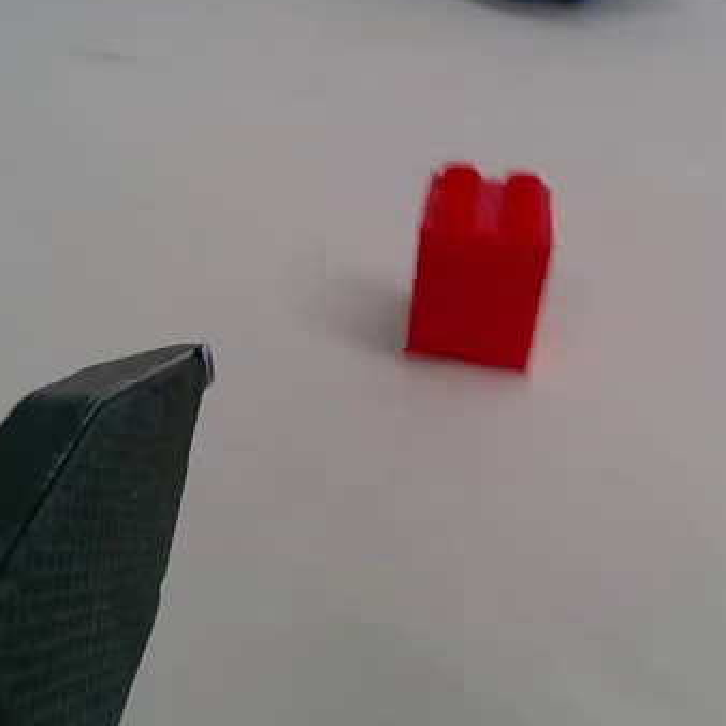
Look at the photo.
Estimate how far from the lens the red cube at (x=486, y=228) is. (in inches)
8.2 in or so.
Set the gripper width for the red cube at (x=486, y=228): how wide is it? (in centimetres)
I'd estimate 3.2 cm.
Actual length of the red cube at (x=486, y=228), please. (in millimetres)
48 mm or so.
